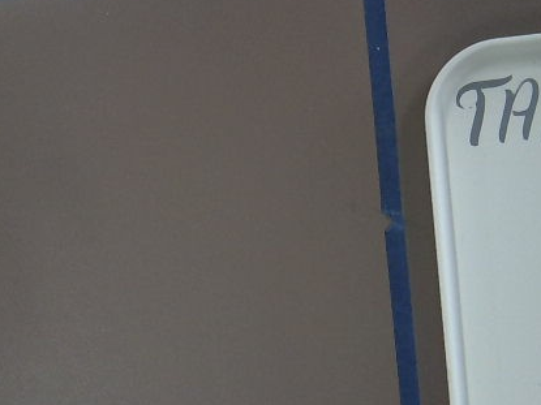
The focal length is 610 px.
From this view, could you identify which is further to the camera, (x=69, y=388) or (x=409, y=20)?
(x=69, y=388)

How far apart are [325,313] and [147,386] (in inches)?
3.96

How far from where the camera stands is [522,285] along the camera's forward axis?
0.297 meters

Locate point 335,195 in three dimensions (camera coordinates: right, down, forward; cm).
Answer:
(3.2, -0.3, 30.2)

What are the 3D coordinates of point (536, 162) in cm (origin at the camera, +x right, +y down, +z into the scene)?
(12.7, -1.9, 29.2)

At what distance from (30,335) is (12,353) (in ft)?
0.048

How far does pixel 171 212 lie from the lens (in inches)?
12.14

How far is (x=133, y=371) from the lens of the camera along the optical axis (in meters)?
0.318

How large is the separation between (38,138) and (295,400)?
188 mm

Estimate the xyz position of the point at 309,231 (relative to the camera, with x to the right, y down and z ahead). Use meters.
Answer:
(0.020, 0.014, 0.304)

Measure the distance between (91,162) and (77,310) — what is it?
7.8cm

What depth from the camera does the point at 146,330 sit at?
31.5 cm

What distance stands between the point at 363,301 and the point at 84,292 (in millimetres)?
144

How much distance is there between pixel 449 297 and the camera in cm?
29.6

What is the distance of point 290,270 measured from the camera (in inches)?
12.08

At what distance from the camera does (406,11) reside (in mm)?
290

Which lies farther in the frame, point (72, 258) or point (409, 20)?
point (72, 258)

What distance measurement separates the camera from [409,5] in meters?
0.289

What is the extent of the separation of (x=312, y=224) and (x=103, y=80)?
12.7 cm

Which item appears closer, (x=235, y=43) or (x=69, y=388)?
(x=235, y=43)

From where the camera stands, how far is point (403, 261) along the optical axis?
303mm
